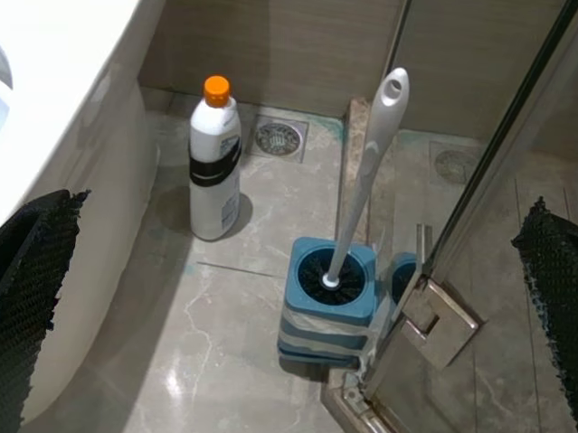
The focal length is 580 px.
Can you see the cleaner? Write 1 for yes and 0 for no.
1
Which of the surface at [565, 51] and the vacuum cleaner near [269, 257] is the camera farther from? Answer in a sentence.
I can't spot any vacuum cleaner.
The surface at [139, 192] — depth (centimeters)? Answer in a sentence.
I'd estimate 86.2 centimeters.
Camera-to-surface at [350, 423] range (centimeters)? Tell me briefly.
70.3 centimeters, roughly.
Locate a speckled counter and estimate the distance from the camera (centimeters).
This image doesn't seem to have a speckled counter in it.
